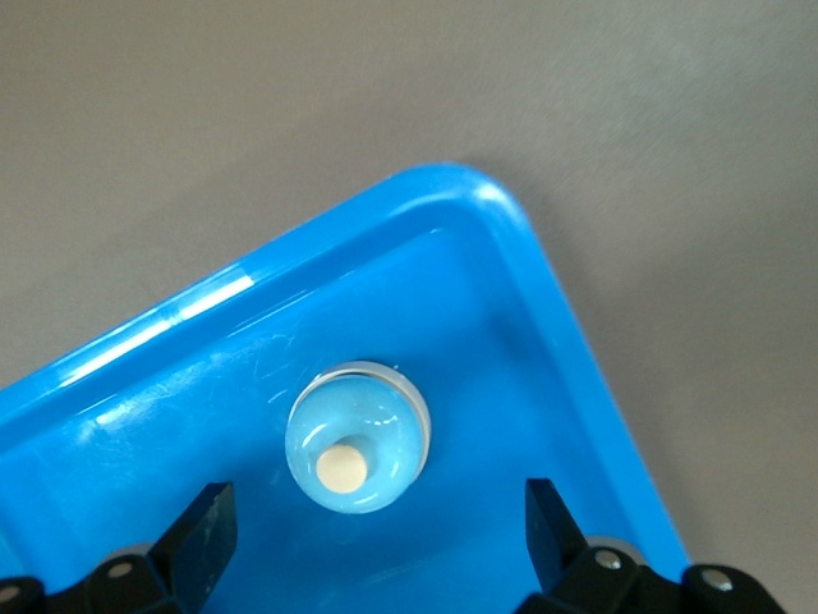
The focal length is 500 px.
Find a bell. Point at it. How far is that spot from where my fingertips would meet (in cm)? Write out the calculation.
Where the fingertips would meet: at (379, 489), depth: about 16.4 cm
Bell: at (355, 439), depth: about 19.5 cm
Ahead = object depth - fingertip depth = 19.5 - 16.4 = 3.1 cm
Right of the fingertips: about -1.1 cm
Down from the fingertips: about -0.8 cm
Total distance = sqrt(ahead^2 + right^2 + down^2) = sqrt(3.1^2 + (-1.1)^2 + (-0.8)^2) = 3.4 cm
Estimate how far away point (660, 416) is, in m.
0.221
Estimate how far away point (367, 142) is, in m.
0.216
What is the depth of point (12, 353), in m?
0.247
